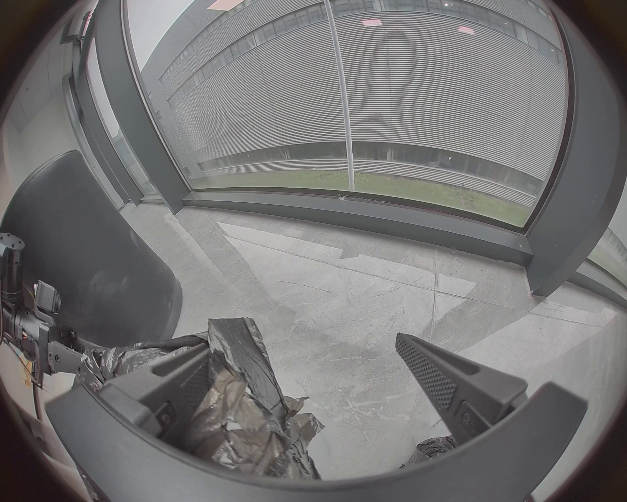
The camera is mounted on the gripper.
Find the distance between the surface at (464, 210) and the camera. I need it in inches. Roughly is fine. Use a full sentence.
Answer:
Measured from the camera, the surface at (464, 210) is 13in away.
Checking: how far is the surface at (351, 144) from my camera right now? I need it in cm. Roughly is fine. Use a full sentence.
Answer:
Looking through the camera, the surface at (351, 144) is about 35cm away.
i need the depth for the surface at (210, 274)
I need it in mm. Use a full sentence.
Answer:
In camera coordinates, the surface at (210, 274) has a depth of 424mm.
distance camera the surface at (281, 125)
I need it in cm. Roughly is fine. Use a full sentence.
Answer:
The distance between the lens and the surface at (281, 125) is 38cm.
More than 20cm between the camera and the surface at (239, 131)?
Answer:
yes
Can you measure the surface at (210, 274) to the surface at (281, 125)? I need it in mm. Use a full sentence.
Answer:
The 3D distance between the surface at (210, 274) and the surface at (281, 125) comes to 442mm.
